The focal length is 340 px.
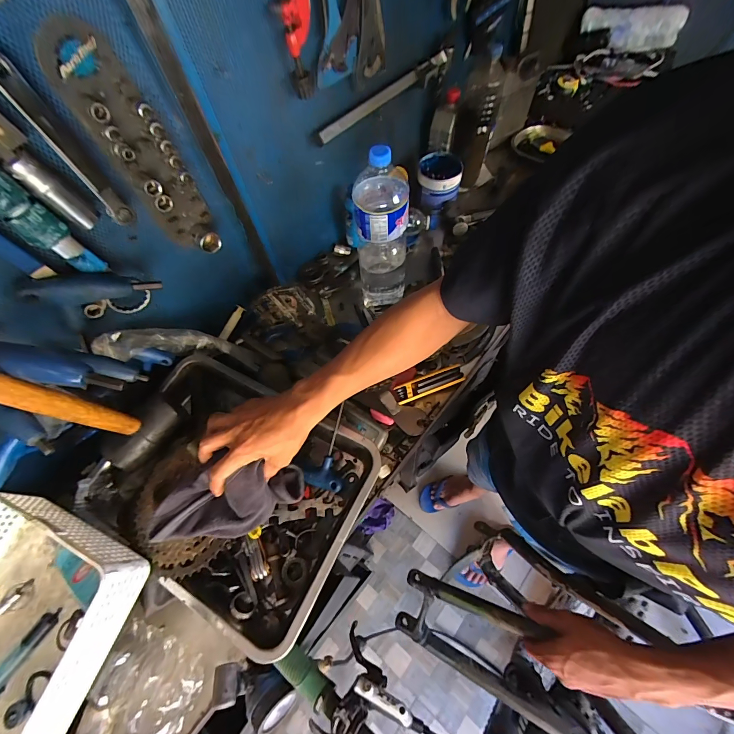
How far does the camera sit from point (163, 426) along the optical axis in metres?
0.503

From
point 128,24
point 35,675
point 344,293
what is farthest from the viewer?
point 344,293

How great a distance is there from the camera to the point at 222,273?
587 millimetres

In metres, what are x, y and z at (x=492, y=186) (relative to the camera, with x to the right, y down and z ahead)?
(0.304, -0.438, 0.830)

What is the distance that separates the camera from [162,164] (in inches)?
16.78

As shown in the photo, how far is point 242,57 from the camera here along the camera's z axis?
0.449 m

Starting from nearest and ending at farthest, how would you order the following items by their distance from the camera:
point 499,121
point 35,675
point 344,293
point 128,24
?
point 128,24
point 35,675
point 344,293
point 499,121

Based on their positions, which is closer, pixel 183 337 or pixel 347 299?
pixel 183 337

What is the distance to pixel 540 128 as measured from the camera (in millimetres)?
913

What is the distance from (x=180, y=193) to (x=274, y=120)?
177 mm

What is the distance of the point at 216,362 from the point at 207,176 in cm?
28.3

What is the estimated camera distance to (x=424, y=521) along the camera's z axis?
1.270 meters

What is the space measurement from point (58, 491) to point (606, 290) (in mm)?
801

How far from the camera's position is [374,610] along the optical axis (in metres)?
1.149

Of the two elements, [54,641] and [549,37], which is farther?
[549,37]

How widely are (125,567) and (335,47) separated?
2.477 feet

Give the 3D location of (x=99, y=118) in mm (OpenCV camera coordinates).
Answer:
(-272, -254, 348)

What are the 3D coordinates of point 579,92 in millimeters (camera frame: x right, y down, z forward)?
(559, -722, 899)

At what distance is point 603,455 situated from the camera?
266 mm

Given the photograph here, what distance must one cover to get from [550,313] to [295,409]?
291 millimetres

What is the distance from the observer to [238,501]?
429 mm

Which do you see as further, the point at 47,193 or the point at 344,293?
the point at 344,293

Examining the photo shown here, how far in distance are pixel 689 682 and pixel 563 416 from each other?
290 millimetres
